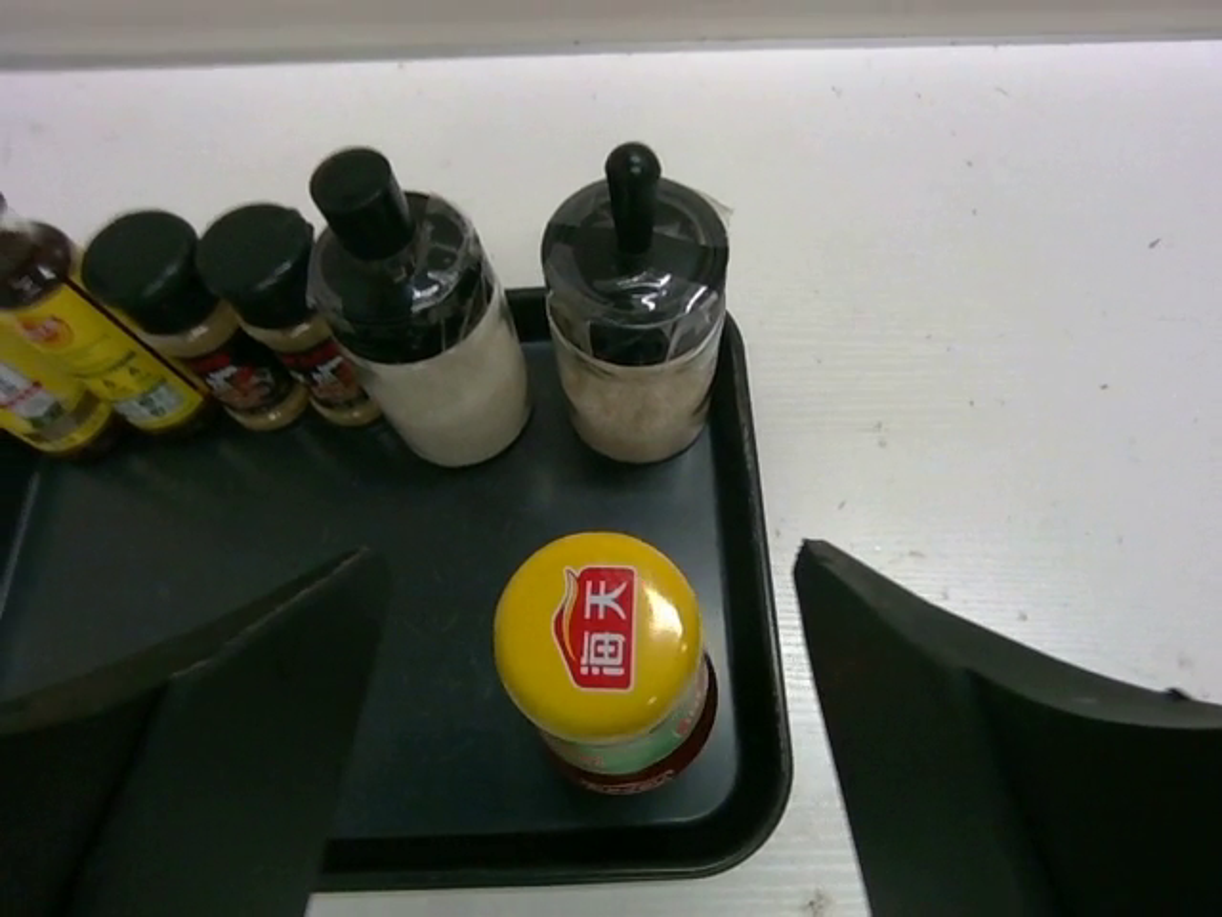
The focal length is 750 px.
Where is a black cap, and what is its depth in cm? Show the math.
Pixel: (354, 190)
Endpoints: (331, 225), (398, 183)
Span in pixels = √((398 - 331)² + (225 - 183)²) = 79 px
Physical span ≈ 2.3 cm
Depth = focal length × physical span / span in pixels = 750 × 2.3 / 79 = 21.8 cm
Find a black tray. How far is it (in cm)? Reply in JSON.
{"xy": [138, 545], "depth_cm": 32.7}
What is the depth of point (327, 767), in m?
0.118
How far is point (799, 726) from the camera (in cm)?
28.8
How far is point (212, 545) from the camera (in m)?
0.326
